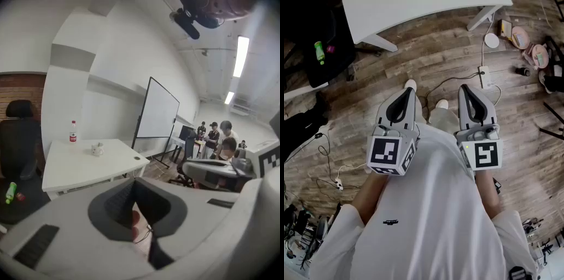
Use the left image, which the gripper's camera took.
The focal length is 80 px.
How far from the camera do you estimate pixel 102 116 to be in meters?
1.033

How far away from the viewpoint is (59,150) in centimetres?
47.4

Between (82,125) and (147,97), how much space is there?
3.068 feet

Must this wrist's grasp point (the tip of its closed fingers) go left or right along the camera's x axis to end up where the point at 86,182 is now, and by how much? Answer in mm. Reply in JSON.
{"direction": "left", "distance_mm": 283}

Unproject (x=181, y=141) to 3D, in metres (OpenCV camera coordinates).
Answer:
(1.369, 0.046, 2.603)

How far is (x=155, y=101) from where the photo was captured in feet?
3.971

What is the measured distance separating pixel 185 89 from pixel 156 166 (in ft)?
8.778

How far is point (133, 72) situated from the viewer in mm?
942

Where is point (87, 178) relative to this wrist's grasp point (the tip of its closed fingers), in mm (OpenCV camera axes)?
(-280, 171, 270)

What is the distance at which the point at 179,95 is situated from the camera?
2186 mm

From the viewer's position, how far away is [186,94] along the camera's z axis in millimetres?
2544

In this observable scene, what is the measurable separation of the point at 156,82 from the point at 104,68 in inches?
29.78

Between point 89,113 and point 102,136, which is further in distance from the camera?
point 102,136

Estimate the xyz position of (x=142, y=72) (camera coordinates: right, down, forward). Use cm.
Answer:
(5.5, -101.7, 103.1)

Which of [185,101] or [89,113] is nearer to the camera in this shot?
[89,113]

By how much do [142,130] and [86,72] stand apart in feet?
3.291

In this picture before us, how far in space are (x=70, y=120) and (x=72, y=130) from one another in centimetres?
15.1

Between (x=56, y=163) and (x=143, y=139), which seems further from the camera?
(x=143, y=139)

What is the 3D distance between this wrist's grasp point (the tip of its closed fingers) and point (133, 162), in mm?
613

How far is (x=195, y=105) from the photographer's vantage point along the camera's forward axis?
3.975 metres

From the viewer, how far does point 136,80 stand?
103.1cm

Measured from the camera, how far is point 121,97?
3.654 ft

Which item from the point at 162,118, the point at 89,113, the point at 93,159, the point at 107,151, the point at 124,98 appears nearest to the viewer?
the point at 93,159

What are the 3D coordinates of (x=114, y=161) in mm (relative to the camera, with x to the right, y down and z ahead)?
(-205, 170, 624)

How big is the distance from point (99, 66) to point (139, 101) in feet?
2.876

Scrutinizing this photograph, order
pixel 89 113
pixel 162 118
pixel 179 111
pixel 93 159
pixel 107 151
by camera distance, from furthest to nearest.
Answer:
pixel 179 111
pixel 162 118
pixel 89 113
pixel 107 151
pixel 93 159

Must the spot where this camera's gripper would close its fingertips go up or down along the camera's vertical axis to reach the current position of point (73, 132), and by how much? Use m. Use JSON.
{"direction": "up", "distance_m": 0.117}
